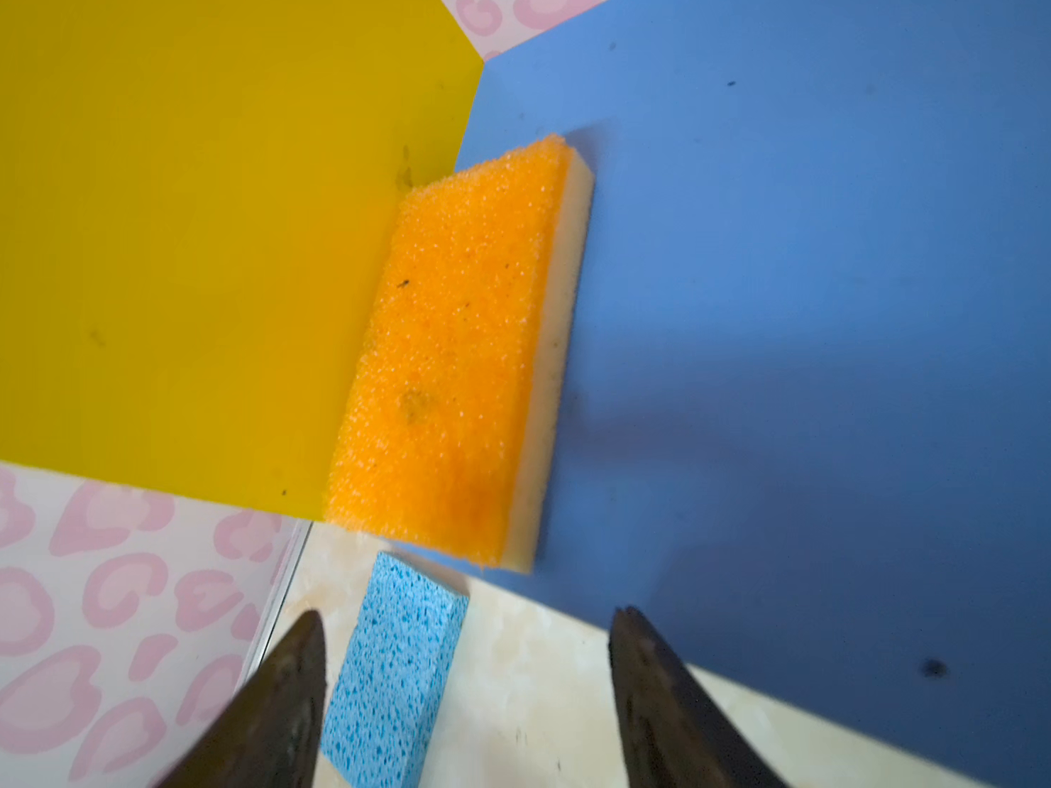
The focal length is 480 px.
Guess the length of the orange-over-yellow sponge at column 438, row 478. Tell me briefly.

Best guess, 11.3 centimeters.

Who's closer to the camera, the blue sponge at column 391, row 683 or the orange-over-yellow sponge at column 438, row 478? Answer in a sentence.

That would be the orange-over-yellow sponge.

